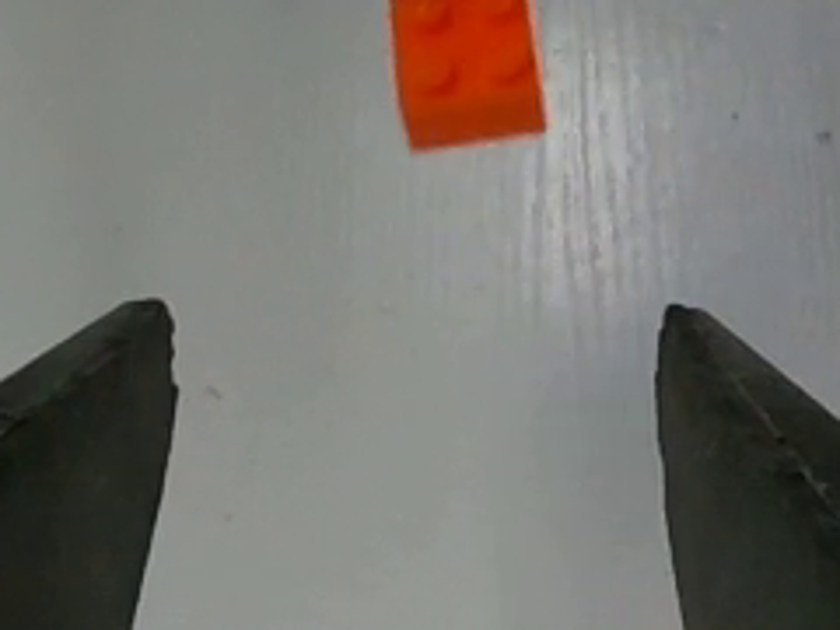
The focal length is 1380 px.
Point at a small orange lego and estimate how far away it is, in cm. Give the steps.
Location: (467, 54)
Endpoints: (397, 70), (532, 49)
Size in pixels = sqrt((532 - 397)^2 + (70 - 49)^2) = 137 px
Real size: about 1.5 cm
Depth = focal length * real size / size in pixels = 1380 * 1.5 / 137 = 15.1 cm
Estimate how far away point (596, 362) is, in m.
0.344
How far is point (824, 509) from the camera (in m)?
0.089
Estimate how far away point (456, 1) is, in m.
0.153
